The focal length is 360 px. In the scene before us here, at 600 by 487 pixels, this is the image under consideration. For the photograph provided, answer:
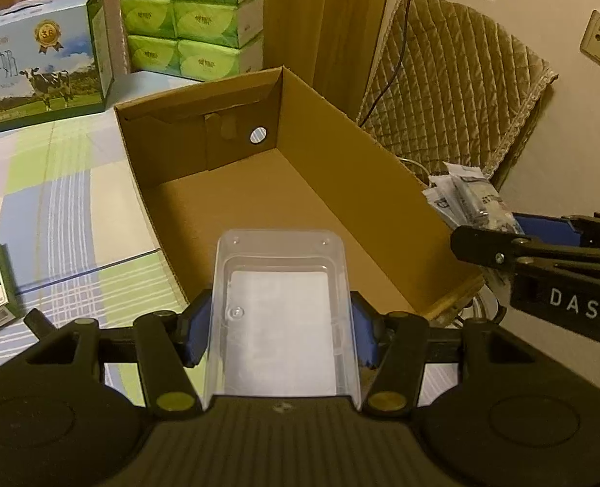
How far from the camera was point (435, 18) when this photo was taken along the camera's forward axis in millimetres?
633

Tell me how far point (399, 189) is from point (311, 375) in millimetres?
240

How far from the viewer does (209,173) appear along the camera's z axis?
455 mm

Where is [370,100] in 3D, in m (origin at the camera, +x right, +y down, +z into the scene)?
(0.184, -0.365, 0.871)

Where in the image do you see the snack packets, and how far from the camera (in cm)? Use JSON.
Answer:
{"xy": [469, 196], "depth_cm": 18.2}

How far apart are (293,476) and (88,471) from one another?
32mm

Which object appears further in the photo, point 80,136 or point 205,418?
point 80,136

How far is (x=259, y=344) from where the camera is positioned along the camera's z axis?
124 millimetres

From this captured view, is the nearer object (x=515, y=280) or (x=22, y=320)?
(x=515, y=280)

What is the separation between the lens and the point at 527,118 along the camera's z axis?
21.72 inches

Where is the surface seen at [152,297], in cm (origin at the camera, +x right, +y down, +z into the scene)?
(-14.8, 5.7, 34.4)

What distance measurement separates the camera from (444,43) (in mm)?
642

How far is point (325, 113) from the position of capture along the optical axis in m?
0.373

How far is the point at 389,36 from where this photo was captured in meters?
0.746

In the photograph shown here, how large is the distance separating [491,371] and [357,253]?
0.341 m

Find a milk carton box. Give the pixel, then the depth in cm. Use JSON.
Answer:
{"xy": [35, 63], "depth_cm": 40.2}

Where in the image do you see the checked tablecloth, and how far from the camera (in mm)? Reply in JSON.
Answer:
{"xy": [25, 213], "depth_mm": 376}

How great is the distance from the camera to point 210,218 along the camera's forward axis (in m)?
0.412

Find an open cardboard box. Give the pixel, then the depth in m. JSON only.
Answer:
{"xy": [292, 193], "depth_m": 0.454}

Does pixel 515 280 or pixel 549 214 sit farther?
pixel 549 214

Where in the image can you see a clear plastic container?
(280,300)

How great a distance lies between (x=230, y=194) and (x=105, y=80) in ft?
1.139
